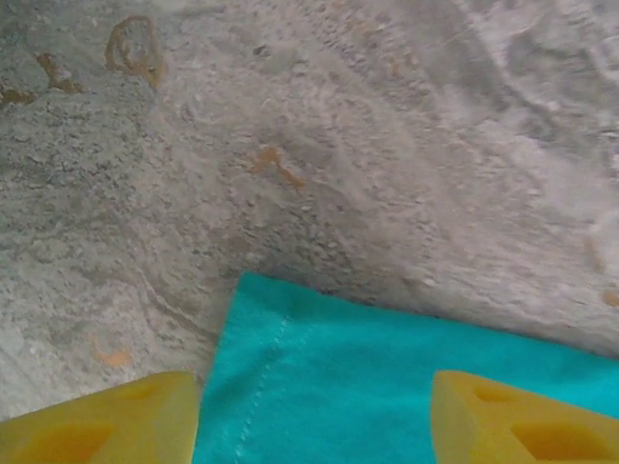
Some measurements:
Find the real distance, not the image one, between the spot at pixel 380,324 and the grey marbled table at 278,110.
A: 9.6cm
B: 5.9cm
B

Tell me how far into the scene the teal t-shirt at 399,411 sits, measured from the camera.
A: 6.1cm
B: 4.3cm
C: 8.8cm
D: 12.6cm
D

What's the z-distance of the grey marbled table at 278,110 from the camera?
A: 11.4cm
B: 21.4cm
A

depth of the spot at pixel 531,420
A: 4.3cm
B: 7.0cm
C: 2.6cm
D: 1.6cm
B

how far apart the teal t-shirt at 399,411 and the spot at pixel 538,49
A: 9.9cm
B: 6.1cm
C: 16.1cm
A

What's the 3D distance the spot at pixel 353,347 to the spot at pixel 531,420?
A: 55.2cm
B: 25.6cm
C: 5.5cm
D: 11.9cm
C

If I'm looking through this camera, how far away is the spot at pixel 538,49?
A: 7.4cm
B: 11.7cm
B

From the camera, how far is the spot at pixel 293,103?
A: 42.3cm
B: 22.0cm
C: 11.4cm
D: 6.0cm
C

